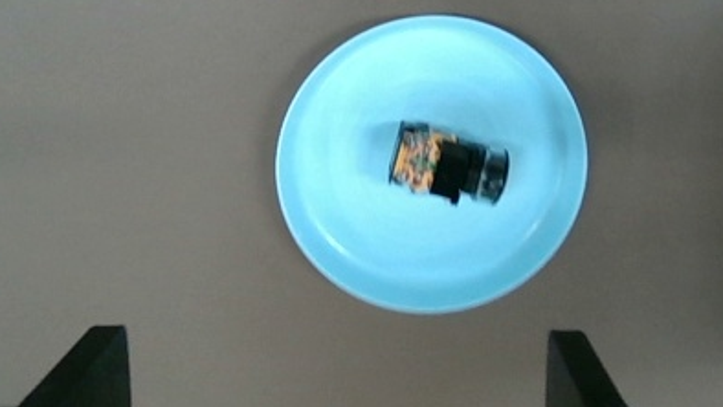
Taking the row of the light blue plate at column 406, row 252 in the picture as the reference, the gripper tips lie below it.
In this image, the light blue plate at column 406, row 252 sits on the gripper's right.
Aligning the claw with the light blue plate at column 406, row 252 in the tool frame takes 2.5 cm to the right and 6.0 cm down.
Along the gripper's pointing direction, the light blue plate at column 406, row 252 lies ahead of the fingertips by 28.5 cm.
